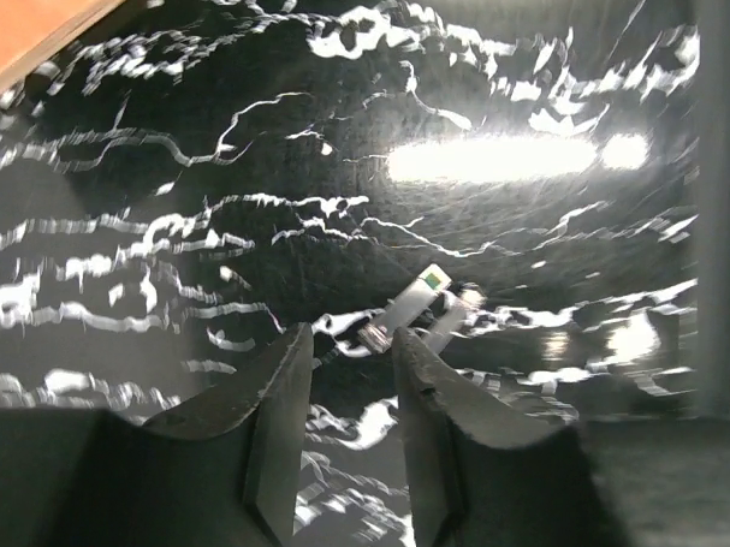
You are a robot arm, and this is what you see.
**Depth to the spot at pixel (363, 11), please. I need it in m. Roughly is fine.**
Approx. 0.25 m

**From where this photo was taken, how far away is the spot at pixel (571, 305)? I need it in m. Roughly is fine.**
Approx. 0.26 m

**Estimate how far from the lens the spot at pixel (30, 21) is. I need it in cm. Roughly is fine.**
Approx. 25 cm

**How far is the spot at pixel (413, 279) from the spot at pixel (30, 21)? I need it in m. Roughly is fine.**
Approx. 0.25 m

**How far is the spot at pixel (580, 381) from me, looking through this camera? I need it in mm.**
Approx. 262 mm

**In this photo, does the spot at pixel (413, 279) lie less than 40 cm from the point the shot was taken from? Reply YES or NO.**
YES

